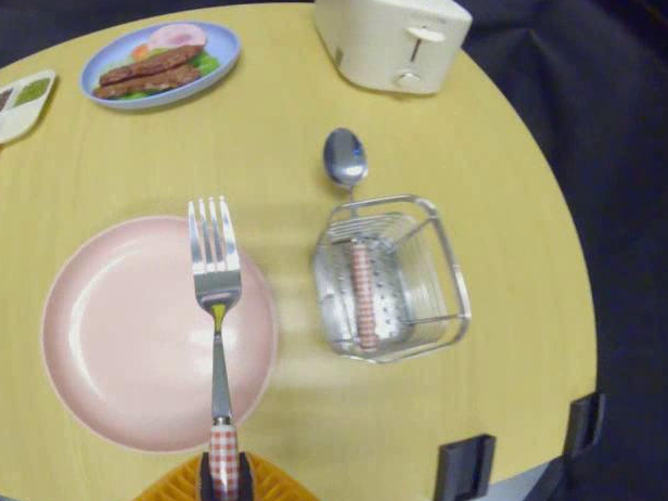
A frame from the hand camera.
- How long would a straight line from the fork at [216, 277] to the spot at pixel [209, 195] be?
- 17.7 cm
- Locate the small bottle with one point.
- The camera can't see the small bottle from here.
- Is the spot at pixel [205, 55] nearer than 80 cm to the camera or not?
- yes
